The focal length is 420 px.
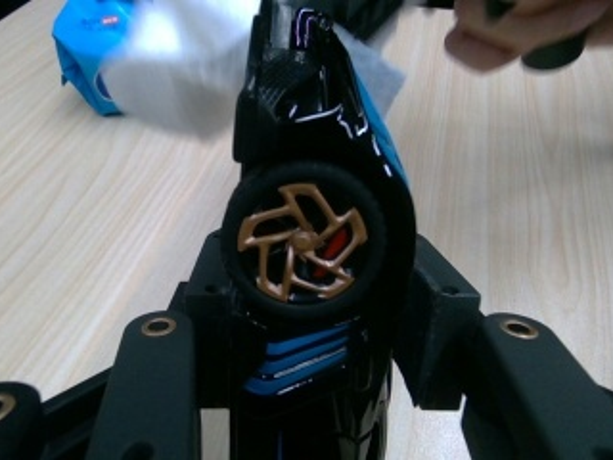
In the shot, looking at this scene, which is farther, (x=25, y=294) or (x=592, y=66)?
(x=592, y=66)

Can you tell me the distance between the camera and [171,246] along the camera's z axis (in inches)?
9.28

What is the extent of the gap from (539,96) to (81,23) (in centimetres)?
33.9

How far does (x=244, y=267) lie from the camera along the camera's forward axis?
0.071 meters

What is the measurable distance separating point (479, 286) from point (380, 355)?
158 millimetres

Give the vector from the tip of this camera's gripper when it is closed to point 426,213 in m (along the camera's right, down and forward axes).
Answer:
(0.069, -0.017, 0.137)

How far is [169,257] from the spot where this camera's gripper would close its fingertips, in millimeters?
141

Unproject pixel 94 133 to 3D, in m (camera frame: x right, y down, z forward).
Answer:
(-0.160, -0.073, 0.302)

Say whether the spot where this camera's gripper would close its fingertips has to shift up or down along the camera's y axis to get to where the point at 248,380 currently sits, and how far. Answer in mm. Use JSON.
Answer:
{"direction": "down", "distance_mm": 20}

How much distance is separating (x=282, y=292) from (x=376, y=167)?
0.026m

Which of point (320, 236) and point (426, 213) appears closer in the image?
point (320, 236)

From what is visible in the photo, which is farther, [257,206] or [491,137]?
[491,137]

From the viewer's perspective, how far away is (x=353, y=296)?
74 millimetres

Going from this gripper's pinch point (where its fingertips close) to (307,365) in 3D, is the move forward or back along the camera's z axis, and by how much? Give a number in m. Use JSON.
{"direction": "back", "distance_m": 0.037}

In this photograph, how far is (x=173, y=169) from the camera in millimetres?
276

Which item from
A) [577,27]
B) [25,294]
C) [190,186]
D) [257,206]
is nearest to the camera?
[257,206]

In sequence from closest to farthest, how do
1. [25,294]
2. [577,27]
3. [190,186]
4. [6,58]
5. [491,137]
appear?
[577,27] < [25,294] < [190,186] < [491,137] < [6,58]

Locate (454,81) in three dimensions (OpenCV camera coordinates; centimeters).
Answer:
(11.7, -11.7, 33.7)

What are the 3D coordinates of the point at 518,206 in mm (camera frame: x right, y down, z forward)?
(124, -14, 254)

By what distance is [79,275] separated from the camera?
0.731 feet

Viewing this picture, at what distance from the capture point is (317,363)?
77mm

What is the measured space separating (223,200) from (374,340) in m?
0.194

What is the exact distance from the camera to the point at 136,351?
0.060m

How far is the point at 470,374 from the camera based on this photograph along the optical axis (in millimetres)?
74

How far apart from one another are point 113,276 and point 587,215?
271 millimetres

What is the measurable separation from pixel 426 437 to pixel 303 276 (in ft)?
0.445

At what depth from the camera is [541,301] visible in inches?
8.44
